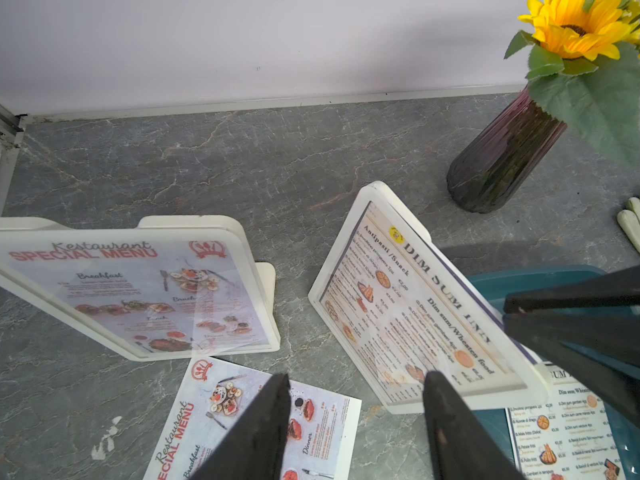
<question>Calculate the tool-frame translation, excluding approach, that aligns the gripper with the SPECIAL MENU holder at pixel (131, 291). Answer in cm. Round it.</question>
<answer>Left by 17 centimetres; down by 4 centimetres.</answer>
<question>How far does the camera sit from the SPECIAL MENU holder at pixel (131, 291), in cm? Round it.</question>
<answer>Approx. 20 centimetres.</answer>
